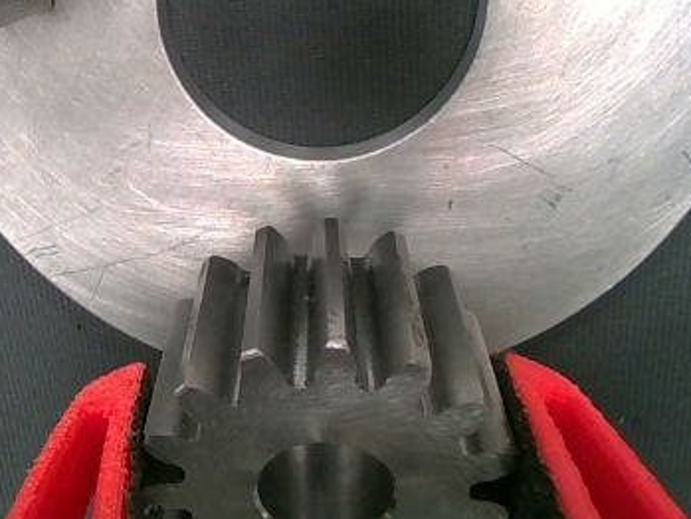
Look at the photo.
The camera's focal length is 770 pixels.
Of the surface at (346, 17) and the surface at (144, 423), the surface at (144, 423) is higher.
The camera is thirteen centimetres above the table.
